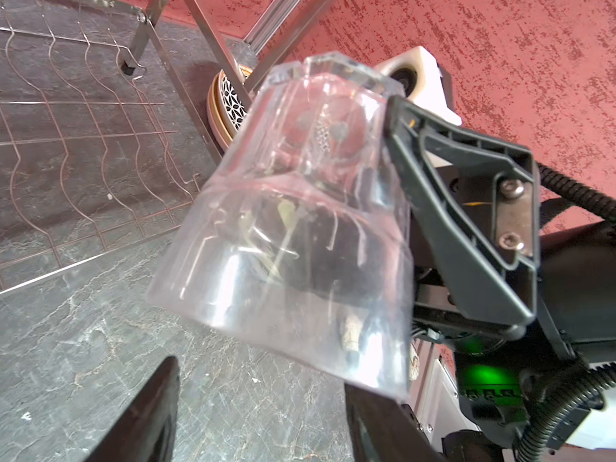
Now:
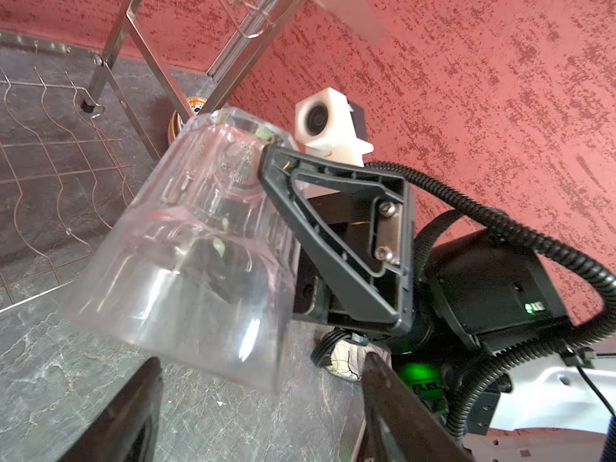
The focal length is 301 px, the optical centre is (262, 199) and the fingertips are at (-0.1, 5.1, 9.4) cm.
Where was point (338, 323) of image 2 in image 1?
[421, 316]
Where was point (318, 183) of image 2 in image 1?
[437, 151]
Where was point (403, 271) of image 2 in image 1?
[535, 265]
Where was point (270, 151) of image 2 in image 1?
[397, 104]
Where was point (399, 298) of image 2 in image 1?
[533, 297]
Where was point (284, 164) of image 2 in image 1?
[410, 122]
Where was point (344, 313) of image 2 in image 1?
[440, 308]
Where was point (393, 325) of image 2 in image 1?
[510, 327]
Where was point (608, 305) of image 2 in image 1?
out of view
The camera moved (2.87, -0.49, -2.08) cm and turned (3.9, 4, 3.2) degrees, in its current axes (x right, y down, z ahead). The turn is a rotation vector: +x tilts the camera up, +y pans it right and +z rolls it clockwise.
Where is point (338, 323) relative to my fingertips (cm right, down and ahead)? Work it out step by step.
In image 1: (421, 316)
Lens distortion: small
Corrected for the turn = (421, 316) rotated by (-3.9, -4, -3.2) degrees = (406, 327)
Shift in x = 406 - 338 = 68 px
Pixels from centre = 406 - 262 = 144 px
Depth = (focal length * move right - pixels from centre * move ahead) / shift = (301 * 2.87 - 144 * (-2.08)) / 68 = (863.87 - (-299.52)) / 68 = 1163.39 / 68 = 17.1 cm
Right of the camera ~ 4.4 cm
Down from the camera ~ 6.6 cm
From the fingertips = (right, down, depth) - fingertips = (4.4, 6.6, 17.1) - (-0.1, 5.1, 9.4) = (4.5, 1.5, 7.7) cm
Is that point where the fingertips would close? no
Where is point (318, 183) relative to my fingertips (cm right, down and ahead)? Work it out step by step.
In image 1: (437, 151)
Lens distortion: small
Corrected for the turn = (437, 151) rotated by (-3.9, -4, -3.2) degrees = (406, 165)
Shift in x = 406 - 318 = 88 px
Pixels from centre = 406 - 262 = 144 px
Depth = (focal length * move right - pixels from centre * move ahead) / shift = (301 * 2.87 - 144 * (-2.08)) / 88 = (863.87 - (-299.52)) / 88 = 1163.39 / 88 = 13.2 cm
Right of the camera = (x - centre x) * depth / focal length = (318 - 262) * 13.2 / 301 = 2.5 cm
Down from the camera = (y - centre y) * depth / focal length = (183 - 199) * 13.2 / 301 = -0.7 cm
From the fingertips = (right, down, depth) - fingertips = (2.5, -0.7, 13.2) - (-0.1, 5.1, 9.4) = (2.6, -5.8, 3.8) cm
Is that point where the fingertips would close? no
